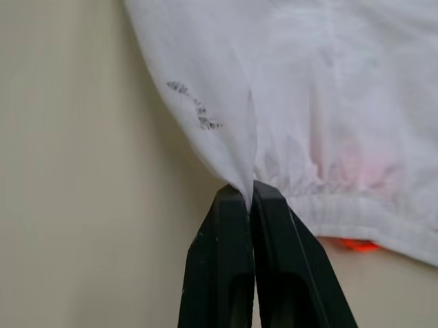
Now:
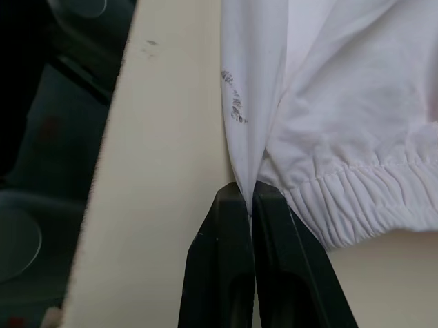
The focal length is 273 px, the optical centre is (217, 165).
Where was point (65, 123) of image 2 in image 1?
out of view
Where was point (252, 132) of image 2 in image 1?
moved
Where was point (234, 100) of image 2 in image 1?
moved
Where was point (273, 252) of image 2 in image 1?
on the gripper
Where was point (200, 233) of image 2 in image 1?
on the gripper
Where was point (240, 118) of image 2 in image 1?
moved
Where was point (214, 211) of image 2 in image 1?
on the gripper
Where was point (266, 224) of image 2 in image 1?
on the gripper
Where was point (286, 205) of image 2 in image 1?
on the gripper
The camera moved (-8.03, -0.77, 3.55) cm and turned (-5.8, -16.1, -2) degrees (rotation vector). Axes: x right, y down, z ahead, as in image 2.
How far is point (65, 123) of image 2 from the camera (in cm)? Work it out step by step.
Same point in image 1: out of view, so can't triangulate
Estimated depth ≈ 82.2 cm
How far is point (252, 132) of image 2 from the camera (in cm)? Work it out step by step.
Same point in image 1: it moved, so can't triangulate
Estimated depth ≈ 8.4 cm
